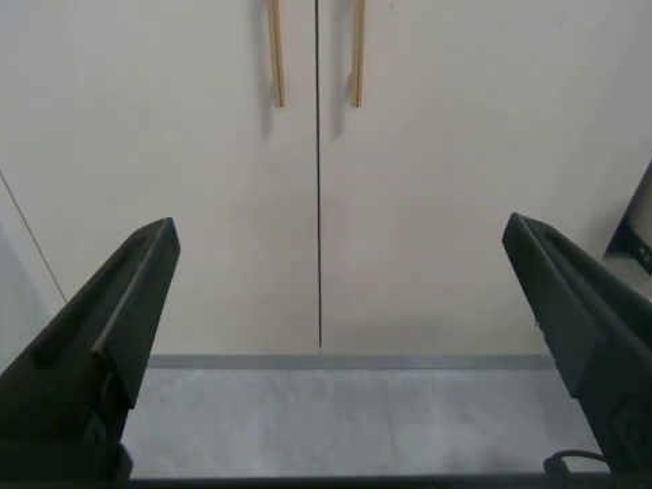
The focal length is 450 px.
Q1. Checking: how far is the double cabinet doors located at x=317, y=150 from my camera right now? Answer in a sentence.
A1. The camera sees the double cabinet doors located at x=317, y=150 at a depth of 525 millimeters.

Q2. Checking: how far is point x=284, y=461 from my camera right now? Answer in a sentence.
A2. The camera sees point x=284, y=461 at a depth of 725 millimeters.

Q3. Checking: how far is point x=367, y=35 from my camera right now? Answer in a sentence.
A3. The camera sees point x=367, y=35 at a depth of 446 millimeters.

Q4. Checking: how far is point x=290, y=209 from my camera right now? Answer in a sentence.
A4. The camera sees point x=290, y=209 at a depth of 576 millimeters.

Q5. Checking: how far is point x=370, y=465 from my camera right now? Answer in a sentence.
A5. The camera sees point x=370, y=465 at a depth of 725 millimeters.

